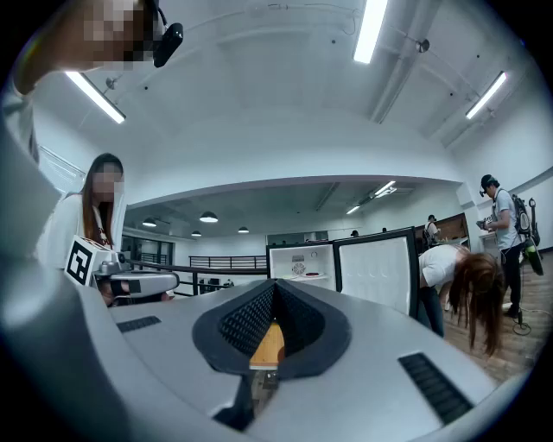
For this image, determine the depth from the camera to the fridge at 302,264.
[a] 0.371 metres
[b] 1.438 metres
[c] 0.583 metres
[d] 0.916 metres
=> [d]
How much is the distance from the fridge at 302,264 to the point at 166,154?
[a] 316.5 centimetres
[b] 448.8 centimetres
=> [a]
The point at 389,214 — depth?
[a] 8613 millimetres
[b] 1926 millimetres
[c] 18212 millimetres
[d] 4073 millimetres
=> [d]
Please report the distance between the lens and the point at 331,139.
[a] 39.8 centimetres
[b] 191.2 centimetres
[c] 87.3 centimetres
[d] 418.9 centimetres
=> [b]
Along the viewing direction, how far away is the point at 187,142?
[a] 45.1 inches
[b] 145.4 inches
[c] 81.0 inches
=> [c]
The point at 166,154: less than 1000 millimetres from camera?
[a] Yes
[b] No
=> [b]
